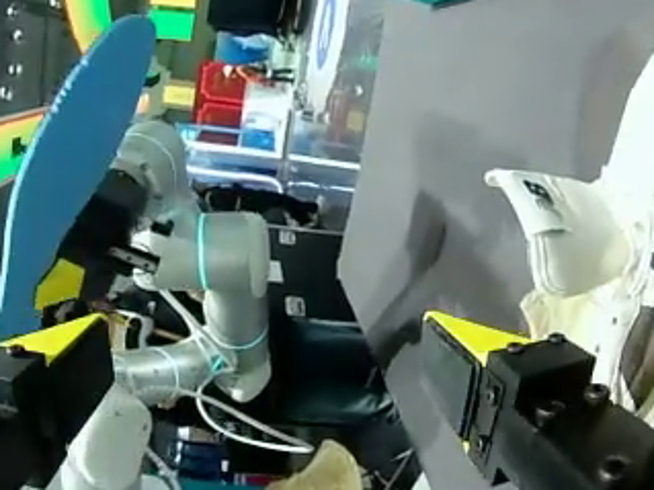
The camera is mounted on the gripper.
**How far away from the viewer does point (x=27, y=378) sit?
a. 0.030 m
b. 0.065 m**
b

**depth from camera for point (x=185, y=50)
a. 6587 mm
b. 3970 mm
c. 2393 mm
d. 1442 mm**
a

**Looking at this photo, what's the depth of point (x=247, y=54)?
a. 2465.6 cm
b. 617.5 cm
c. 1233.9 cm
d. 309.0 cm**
b

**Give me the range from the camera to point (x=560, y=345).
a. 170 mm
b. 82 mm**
b

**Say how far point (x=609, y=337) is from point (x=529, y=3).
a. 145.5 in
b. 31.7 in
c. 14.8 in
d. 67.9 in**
c

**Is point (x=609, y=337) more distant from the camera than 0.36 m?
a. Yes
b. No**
b

